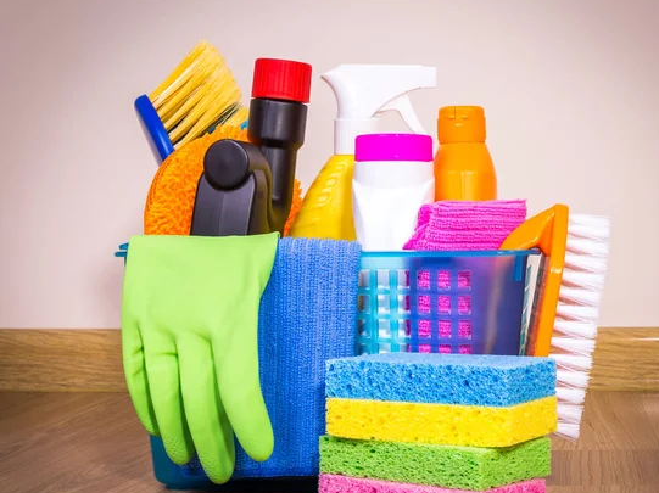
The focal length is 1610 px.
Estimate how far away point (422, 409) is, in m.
1.223
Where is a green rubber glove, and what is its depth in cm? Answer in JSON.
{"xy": [197, 345], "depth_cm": 128.2}
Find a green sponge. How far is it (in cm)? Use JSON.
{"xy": [435, 463], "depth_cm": 122.0}
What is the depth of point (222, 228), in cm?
132.8
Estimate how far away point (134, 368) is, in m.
1.304
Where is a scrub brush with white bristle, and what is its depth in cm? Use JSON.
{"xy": [567, 300], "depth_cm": 141.5}
